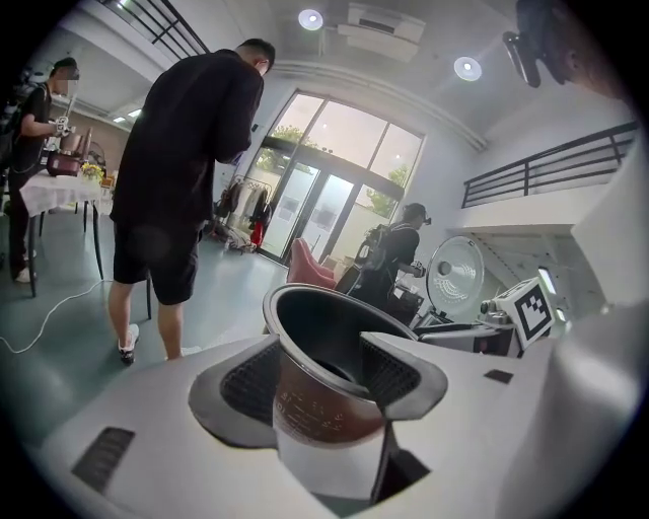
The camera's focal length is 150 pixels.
Question: How much distance lies between point x=297, y=135 and point x=346, y=214, point to point? I need it in m. Round it. Just the number.
Answer: 2.3

Question: How much distance lies between point x=231, y=246 and point x=398, y=300, point to point? I need it in m. Round it. Just the number.
Answer: 3.2

Question: How much distance lies between point x=218, y=328 and point x=267, y=260, point to point? I need it in m. Round it. Just the number.
Answer: 2.3

Question: distance camera point x=218, y=328
I need it in m. Round it. Just the number.
Answer: 1.2

